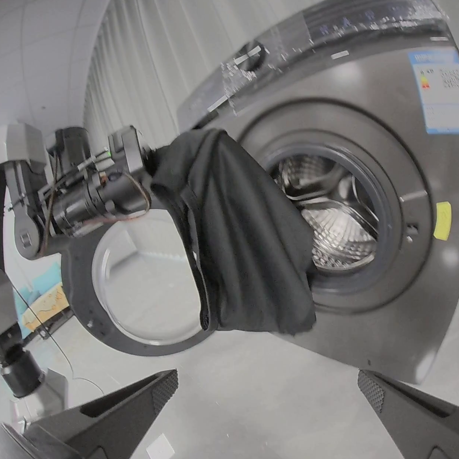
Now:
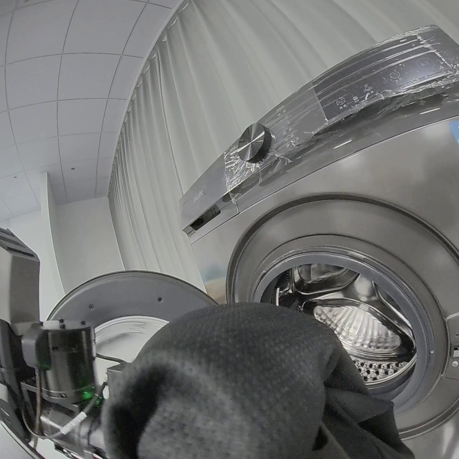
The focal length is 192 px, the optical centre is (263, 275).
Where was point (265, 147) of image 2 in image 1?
[260, 60]
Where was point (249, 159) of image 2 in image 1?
[246, 70]
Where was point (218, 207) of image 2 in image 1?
[217, 112]
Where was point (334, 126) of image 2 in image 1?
[317, 47]
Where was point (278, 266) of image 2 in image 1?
[270, 159]
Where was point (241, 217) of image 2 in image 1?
[238, 118]
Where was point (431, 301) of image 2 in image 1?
[389, 185]
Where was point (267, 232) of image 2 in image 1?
[261, 130]
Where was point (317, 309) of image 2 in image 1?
[304, 212]
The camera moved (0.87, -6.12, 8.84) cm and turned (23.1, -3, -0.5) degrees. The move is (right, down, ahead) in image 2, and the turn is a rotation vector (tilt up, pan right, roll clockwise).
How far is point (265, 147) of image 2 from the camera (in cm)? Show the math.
In image 1: (260, 60)
Lens distortion: too large to triangulate
Depth by eye ≈ 24.3 cm
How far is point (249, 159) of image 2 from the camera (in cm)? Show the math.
In image 1: (246, 70)
Lens distortion: too large to triangulate
Depth by eye ≈ 25.8 cm
